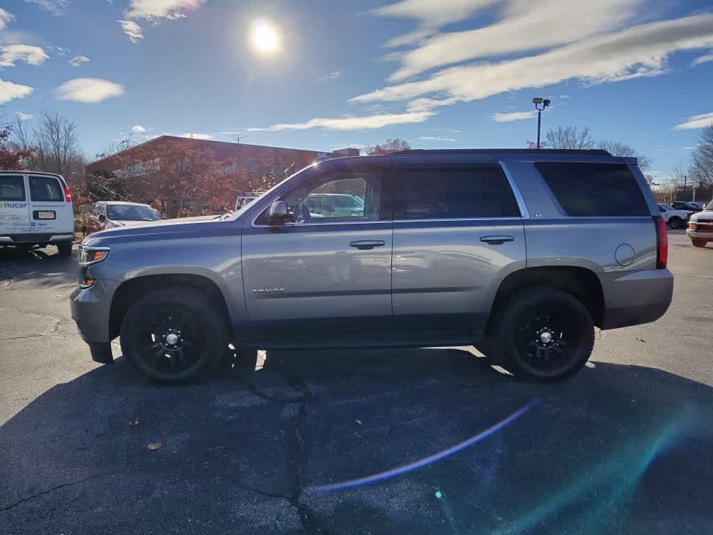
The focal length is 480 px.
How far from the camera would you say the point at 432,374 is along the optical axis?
4.43m

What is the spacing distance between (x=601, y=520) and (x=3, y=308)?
7979 millimetres

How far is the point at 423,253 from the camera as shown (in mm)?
3943

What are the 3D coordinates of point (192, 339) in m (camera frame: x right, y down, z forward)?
(-1.40, 0.62, 4.09)

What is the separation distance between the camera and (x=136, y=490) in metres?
2.62

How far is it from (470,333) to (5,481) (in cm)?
336

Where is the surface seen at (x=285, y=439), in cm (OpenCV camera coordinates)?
(-47, 114, 318)

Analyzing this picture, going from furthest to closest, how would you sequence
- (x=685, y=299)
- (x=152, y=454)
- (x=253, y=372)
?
(x=685, y=299) → (x=253, y=372) → (x=152, y=454)

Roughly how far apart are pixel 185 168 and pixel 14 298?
565 inches

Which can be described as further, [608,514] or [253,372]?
[253,372]

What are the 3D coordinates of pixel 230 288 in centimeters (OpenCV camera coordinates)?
(-104, 17, 394)

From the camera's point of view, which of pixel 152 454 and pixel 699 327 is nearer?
pixel 152 454

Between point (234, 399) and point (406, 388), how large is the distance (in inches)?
56.3

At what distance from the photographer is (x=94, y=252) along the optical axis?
157 inches

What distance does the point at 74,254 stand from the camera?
13898 millimetres

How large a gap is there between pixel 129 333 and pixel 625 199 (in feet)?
14.5

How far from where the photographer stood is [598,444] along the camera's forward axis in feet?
10.3

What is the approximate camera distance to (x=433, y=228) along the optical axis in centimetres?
398

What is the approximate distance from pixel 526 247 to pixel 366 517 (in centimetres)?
256

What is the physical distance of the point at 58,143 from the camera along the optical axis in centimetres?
3628

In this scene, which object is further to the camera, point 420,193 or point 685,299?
point 685,299

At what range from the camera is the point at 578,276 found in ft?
13.9

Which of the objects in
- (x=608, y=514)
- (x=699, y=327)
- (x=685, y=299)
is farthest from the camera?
(x=685, y=299)
